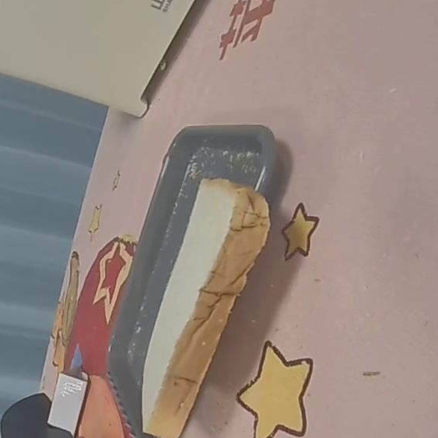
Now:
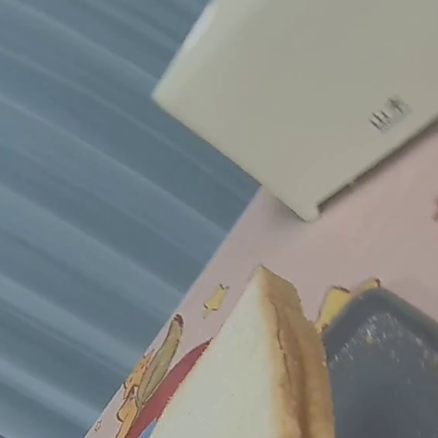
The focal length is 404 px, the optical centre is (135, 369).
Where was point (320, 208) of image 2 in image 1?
[146, 99]
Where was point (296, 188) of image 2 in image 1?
[122, 92]
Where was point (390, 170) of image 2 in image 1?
[187, 41]
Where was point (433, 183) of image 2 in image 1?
[217, 32]
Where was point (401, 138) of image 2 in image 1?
[184, 10]
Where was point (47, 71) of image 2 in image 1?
out of view
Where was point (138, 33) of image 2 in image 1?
out of view
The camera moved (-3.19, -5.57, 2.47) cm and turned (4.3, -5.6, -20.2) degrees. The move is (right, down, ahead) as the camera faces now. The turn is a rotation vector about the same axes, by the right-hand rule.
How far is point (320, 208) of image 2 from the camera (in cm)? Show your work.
Match in image 1: (146, 99)
Lens distortion: too large to triangulate
Depth ≈ 29.4 cm
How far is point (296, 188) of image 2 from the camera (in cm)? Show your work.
Match in image 1: (122, 92)
Lens distortion: too large to triangulate
Depth ≈ 28.2 cm
